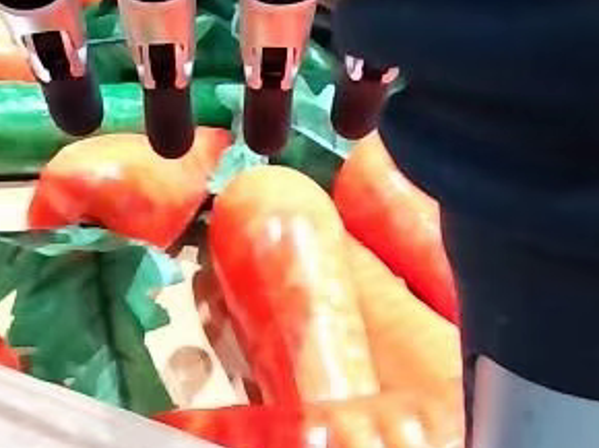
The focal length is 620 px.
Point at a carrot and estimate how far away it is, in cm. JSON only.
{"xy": [277, 232], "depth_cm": 19.1}
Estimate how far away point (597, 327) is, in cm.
5.1
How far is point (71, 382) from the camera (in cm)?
13.1
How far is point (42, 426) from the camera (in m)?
0.093
